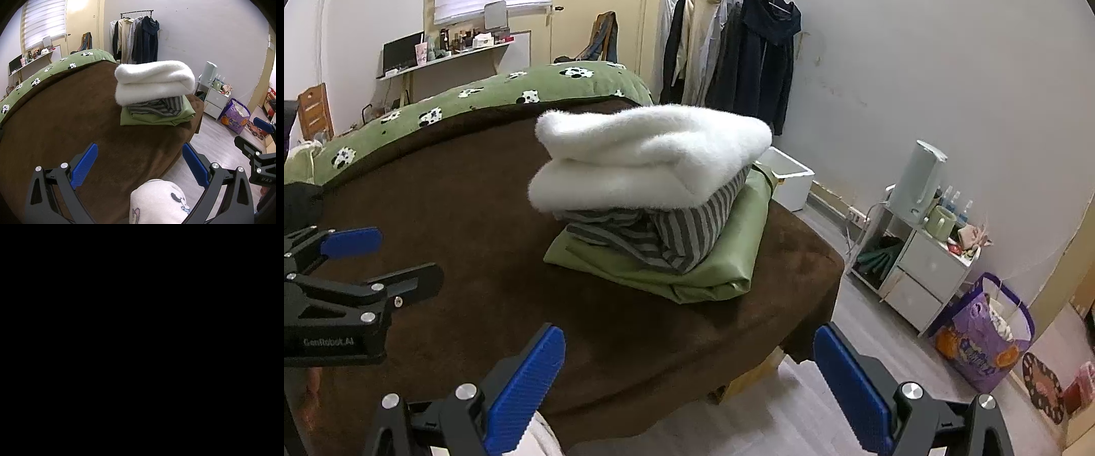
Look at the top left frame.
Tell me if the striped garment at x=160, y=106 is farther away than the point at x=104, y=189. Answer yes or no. yes
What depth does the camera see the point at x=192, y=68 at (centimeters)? Its depth is about 122.9 cm.
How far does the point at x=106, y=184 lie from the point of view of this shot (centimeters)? It's 22.6 cm away.
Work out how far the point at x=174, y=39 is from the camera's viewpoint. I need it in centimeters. Roughly 114.2 cm.
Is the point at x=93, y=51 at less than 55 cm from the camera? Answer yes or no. no
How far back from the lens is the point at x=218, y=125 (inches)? It's roughly 38.9 in from the lens.
